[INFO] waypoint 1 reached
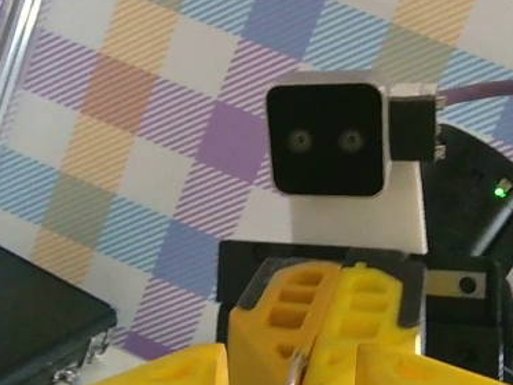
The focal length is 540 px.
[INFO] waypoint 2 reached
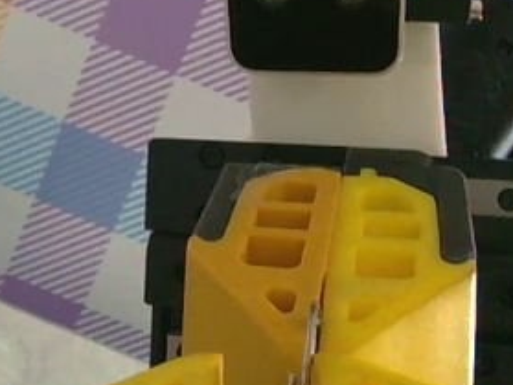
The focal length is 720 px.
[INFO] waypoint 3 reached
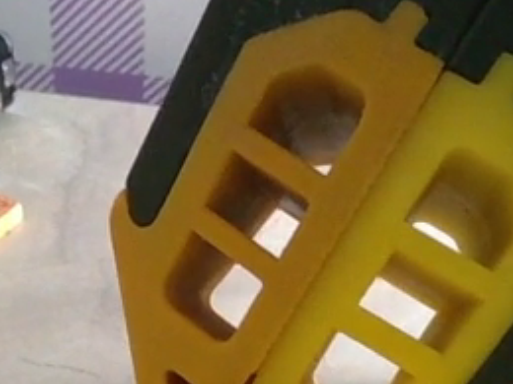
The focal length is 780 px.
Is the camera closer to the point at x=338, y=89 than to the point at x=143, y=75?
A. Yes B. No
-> A
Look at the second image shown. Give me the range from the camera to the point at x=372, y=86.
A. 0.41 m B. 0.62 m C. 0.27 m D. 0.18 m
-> D
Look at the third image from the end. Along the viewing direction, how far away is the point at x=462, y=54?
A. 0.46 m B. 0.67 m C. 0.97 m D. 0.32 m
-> B
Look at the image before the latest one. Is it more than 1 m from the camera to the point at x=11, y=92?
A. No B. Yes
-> A
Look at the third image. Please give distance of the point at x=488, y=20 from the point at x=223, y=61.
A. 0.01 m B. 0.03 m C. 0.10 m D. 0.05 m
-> B
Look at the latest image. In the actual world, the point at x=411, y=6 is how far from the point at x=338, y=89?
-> 0.01 m.
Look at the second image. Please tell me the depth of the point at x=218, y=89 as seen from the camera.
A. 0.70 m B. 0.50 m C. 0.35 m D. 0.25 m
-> A
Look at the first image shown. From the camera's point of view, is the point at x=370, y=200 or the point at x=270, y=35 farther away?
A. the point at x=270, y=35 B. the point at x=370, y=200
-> A
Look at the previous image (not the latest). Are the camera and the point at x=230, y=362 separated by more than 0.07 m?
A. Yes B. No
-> A
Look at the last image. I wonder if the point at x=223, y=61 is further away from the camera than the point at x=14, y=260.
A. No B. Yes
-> A
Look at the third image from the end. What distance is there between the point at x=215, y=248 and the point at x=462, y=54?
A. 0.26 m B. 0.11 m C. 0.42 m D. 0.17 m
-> C
